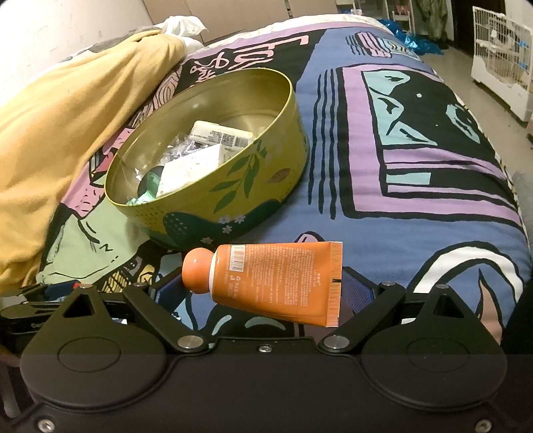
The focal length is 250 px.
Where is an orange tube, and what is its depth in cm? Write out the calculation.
Position in the image: (266, 283)
Edges: (260, 314), (262, 244)
Size in pixels = √((262 − 260)² + (314 − 244)²) = 70 px
Real size ≈ 3.4 cm
Depth = focal length × real size ÷ size in pixels = 250 × 3.4 ÷ 70 = 12.1 cm
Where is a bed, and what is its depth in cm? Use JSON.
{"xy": [416, 117], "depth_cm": 26.8}
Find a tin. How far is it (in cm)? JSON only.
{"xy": [213, 187], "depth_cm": 20.5}
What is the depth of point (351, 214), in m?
0.223
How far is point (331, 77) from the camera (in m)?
0.387
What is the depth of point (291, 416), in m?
0.034
